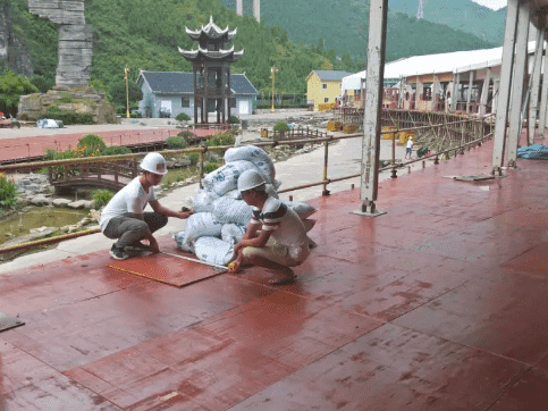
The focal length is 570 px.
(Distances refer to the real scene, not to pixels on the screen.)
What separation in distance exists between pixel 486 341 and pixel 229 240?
7.55ft

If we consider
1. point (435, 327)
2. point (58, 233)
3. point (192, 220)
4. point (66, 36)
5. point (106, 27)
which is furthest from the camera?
point (106, 27)

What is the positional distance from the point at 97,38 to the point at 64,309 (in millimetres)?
74611

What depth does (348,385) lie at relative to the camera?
275cm

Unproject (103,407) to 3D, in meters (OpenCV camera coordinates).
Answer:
(-0.76, 0.90, 2.54)

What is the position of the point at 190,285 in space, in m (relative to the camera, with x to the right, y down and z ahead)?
(-0.62, 0.59, 4.20)

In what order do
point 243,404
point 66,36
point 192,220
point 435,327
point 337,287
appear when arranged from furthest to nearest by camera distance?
1. point 66,36
2. point 192,220
3. point 337,287
4. point 435,327
5. point 243,404

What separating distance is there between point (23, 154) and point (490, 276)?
75.7 feet

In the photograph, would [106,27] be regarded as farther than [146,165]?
Yes

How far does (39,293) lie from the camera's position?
3.99 m

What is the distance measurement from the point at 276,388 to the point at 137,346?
34.9 inches

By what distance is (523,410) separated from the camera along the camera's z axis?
2.54 metres

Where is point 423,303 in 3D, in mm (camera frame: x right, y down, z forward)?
(1031, 676, 3915)

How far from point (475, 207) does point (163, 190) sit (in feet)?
52.4

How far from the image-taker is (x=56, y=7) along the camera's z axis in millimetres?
45672

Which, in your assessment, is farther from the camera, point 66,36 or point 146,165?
point 66,36

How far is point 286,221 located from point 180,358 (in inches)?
54.0

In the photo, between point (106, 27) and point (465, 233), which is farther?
point (106, 27)

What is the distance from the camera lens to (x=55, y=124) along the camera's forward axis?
39596 mm

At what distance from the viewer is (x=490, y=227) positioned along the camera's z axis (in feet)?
20.5

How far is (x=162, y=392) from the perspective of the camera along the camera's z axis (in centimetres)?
266

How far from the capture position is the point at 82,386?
272 centimetres

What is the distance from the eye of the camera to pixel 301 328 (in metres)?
3.44
